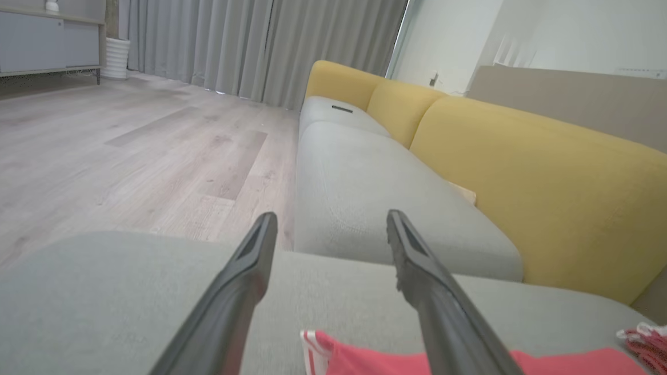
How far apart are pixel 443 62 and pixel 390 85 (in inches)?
16.66

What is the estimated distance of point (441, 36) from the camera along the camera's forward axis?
2.27 metres

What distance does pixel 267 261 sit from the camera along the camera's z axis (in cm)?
8.9

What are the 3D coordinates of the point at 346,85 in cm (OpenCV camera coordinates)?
(12.5, -97.6, 271.0)

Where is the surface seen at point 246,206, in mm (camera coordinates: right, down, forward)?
(-374, 84, 1196)

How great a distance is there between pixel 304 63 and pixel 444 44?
1.77m

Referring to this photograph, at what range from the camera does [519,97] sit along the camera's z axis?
4.415 feet

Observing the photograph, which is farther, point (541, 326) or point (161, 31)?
point (161, 31)

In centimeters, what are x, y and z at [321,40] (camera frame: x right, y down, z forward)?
(-14.3, -174.7, 333.7)

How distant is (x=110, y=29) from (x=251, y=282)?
345.7 cm

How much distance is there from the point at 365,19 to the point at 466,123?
2.70m

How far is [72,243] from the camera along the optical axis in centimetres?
34.2

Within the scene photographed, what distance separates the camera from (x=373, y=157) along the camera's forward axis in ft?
3.39

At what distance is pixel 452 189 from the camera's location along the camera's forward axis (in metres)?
1.02

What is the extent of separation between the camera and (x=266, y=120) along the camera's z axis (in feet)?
8.91

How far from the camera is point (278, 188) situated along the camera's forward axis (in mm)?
1449

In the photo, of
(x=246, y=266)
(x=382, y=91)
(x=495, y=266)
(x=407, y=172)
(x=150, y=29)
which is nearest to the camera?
(x=246, y=266)

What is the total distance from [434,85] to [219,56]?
2.49m

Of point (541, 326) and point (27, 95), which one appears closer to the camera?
point (541, 326)

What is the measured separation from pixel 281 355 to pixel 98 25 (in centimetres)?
292.8

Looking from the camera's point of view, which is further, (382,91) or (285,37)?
(285,37)

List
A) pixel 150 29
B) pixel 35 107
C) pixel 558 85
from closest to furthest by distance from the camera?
1. pixel 558 85
2. pixel 35 107
3. pixel 150 29

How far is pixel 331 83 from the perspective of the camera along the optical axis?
2715 mm
